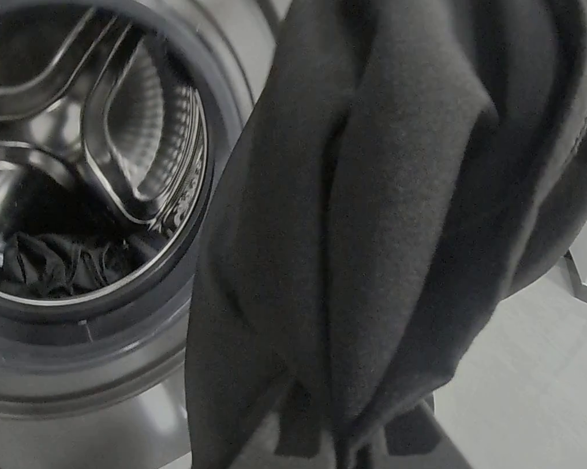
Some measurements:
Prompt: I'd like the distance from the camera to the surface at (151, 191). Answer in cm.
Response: That's 55.5 centimeters.

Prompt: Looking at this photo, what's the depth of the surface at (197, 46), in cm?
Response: 20.7 centimeters from the camera.

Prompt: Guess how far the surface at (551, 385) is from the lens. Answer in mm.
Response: Roughly 699 millimeters.

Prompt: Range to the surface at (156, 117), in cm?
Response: I'd say 50.9 centimeters.

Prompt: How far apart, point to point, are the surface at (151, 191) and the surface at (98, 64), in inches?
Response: It's about 9.8 inches.

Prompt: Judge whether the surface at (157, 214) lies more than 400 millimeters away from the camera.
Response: yes

